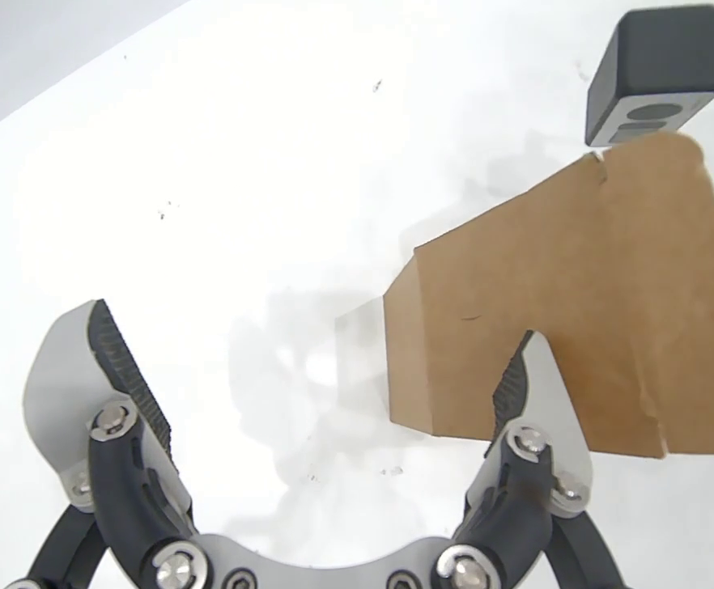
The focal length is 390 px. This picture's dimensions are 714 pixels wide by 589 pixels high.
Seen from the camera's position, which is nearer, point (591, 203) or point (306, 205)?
point (591, 203)

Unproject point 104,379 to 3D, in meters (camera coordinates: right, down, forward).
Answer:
(-0.055, 0.018, 0.078)

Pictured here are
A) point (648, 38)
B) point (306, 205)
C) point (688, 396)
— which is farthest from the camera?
point (306, 205)

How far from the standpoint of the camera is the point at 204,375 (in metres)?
0.227

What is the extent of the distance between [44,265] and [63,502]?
0.148 metres

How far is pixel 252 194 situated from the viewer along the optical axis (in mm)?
258

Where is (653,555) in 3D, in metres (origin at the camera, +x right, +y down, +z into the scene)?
(0.184, 0.160, 0.232)

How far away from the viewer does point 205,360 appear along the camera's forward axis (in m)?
0.229

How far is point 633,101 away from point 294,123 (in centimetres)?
19.8

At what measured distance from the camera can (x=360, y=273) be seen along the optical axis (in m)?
0.254

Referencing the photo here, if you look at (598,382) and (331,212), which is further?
(331,212)

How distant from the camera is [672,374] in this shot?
0.095m

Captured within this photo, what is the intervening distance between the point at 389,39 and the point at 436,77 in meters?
0.046

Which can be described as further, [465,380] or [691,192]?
[465,380]

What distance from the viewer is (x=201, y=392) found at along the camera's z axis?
8.83 inches

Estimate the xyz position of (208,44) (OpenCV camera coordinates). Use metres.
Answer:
(-0.109, -0.184, 0.281)

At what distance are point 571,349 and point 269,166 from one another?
0.714 ft

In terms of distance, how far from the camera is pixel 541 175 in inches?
11.25

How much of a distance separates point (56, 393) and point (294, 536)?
0.186 metres

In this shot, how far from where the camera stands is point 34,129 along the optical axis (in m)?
0.251

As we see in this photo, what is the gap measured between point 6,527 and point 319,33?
1.279 ft

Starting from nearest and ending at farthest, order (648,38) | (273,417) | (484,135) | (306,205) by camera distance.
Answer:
(648,38) → (273,417) → (306,205) → (484,135)

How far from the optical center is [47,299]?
0.225 m
